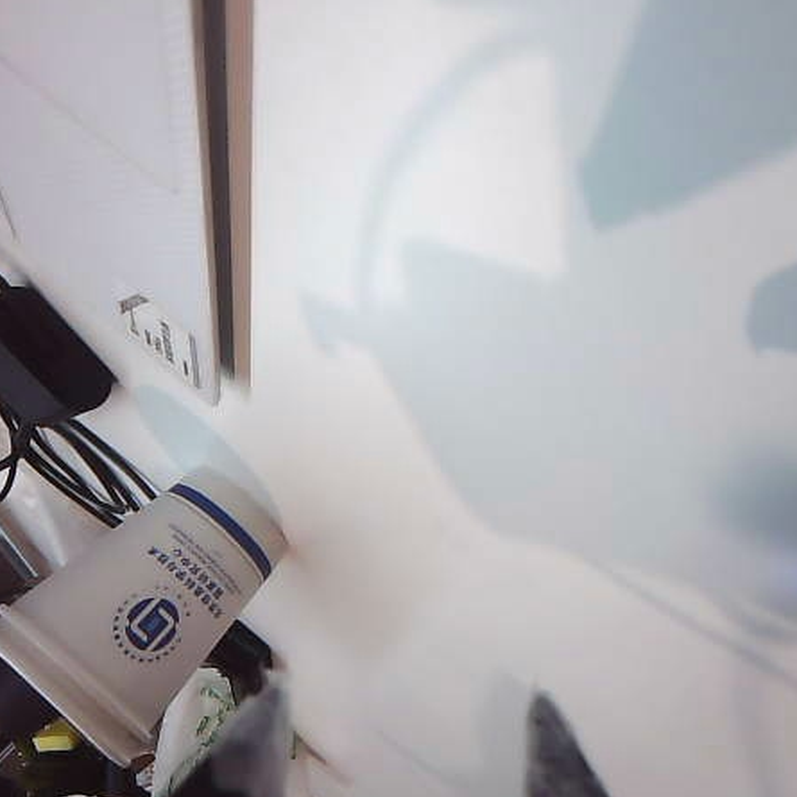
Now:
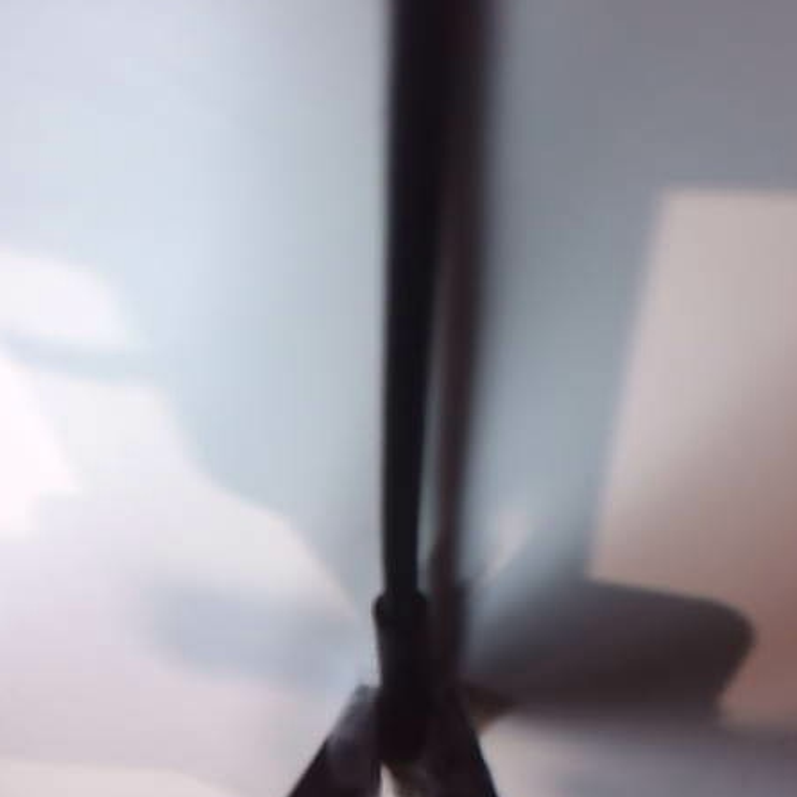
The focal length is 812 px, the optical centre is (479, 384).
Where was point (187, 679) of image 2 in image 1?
[699, 530]
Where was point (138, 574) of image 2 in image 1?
[739, 439]
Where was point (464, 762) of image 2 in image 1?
on the gripper
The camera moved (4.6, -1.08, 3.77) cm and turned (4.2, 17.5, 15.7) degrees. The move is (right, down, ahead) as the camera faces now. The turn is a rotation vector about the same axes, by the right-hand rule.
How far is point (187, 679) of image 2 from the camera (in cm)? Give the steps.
Match in image 1: (699, 530)
Lens distortion: small
With the camera's turn undone = (699, 530) rotated by (-4.2, -17.5, -15.7) degrees = (488, 554)
Disparity in x = 488 - 187 = 301 px
Pixels from centre = 488 - 479 = 9 px
Depth = (focal length * move right - pixels from centre * move ahead) / disparity = (812 * 4.6 - 9 * 3.77) / 301 = (3735.2 - 33.93) / 301 = 3701.27 / 301 = 12.3 cm
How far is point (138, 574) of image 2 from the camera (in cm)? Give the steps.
Match in image 1: (739, 439)
Lens distortion: small
With the camera's turn undone = (739, 439) rotated by (-4.2, -17.5, -15.7) degrees = (499, 458)
Disparity in x = 499 - 138 = 361 px
Pixels from centre = 499 - 479 = 20 px
Depth = (focal length * move right - pixels from centre * move ahead) / disparity = (812 * 4.6 - 20 * 3.77) / 361 = (3735.2 - 75.4) / 361 = 3659.8 / 361 = 10.1 cm
